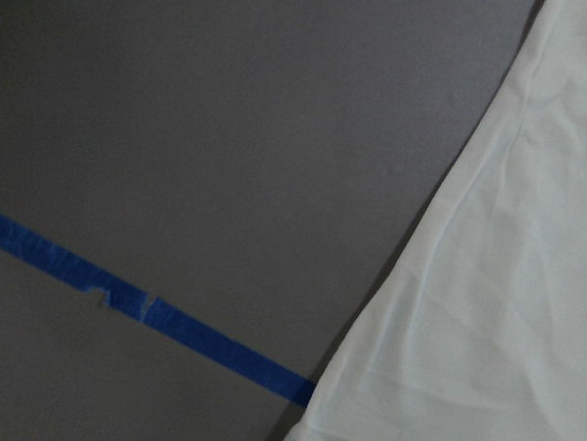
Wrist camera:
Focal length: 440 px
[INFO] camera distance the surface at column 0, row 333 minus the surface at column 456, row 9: -3.2 centimetres
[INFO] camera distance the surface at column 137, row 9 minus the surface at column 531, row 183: -3.4 centimetres
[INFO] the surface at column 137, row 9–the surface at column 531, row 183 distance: 16.9 centimetres
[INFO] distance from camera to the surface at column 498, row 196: 18.6 centimetres
